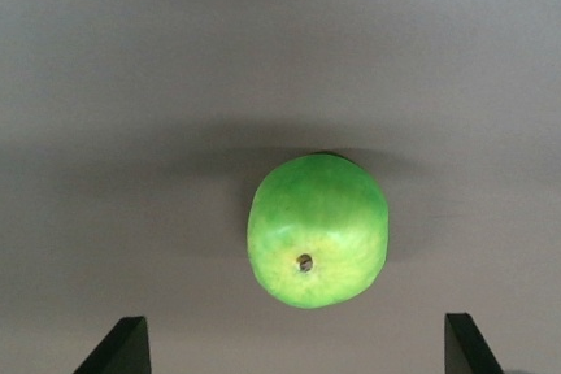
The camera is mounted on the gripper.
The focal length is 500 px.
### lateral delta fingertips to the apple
0.5 centimetres right

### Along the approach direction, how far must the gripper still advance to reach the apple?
8.3 centimetres

